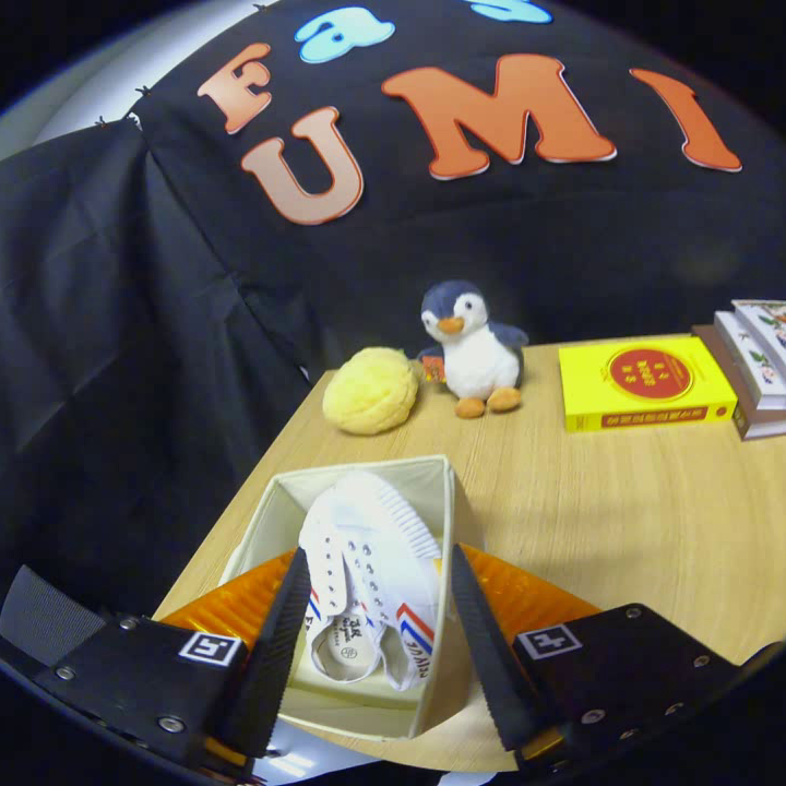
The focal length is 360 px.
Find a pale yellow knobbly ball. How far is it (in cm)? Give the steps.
Location: (371, 390)
Opposite edges: (330, 381), (416, 402)
Span in the image = √((416 − 330)² + (402 − 381)²) = 89 px
Real span ≈ 14.7 cm
Depth = focal length × real span / span in the image = 360 × 14.7 / 89 = 59.5 cm
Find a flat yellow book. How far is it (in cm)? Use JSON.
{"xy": [642, 382], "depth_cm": 41.2}
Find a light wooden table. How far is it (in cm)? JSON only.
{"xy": [647, 524], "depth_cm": 29.2}
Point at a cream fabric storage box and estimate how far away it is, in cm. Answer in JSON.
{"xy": [429, 480], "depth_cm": 30.7}
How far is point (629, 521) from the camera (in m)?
0.31
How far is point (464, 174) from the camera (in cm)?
53.2
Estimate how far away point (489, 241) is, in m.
0.62
